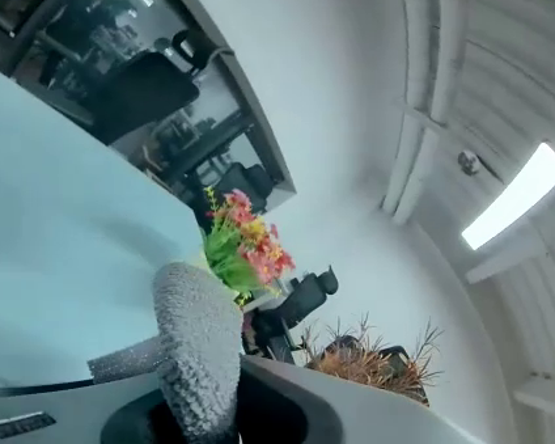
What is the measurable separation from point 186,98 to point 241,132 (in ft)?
4.241

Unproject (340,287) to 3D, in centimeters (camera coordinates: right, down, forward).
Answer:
(93.8, 90.8, 276.6)

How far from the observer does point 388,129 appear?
2559 millimetres

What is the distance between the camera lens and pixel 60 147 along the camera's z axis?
0.194 meters

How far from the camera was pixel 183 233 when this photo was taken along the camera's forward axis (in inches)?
17.56

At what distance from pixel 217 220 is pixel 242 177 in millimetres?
1575

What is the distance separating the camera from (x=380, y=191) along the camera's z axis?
3.179 metres

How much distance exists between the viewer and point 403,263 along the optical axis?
8.744ft

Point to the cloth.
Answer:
(196, 329)

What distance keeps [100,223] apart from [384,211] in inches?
135.39

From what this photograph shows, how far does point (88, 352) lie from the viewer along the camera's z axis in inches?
3.90

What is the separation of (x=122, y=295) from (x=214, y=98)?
1.863 metres

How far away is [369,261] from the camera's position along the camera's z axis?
282.0 centimetres

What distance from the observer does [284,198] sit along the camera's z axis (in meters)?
2.824

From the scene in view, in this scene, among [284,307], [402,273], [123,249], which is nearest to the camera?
[123,249]

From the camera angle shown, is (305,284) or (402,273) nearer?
(305,284)

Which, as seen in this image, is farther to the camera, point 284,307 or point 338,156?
point 338,156

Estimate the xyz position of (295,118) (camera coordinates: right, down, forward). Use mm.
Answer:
(199, -1017, 1930)
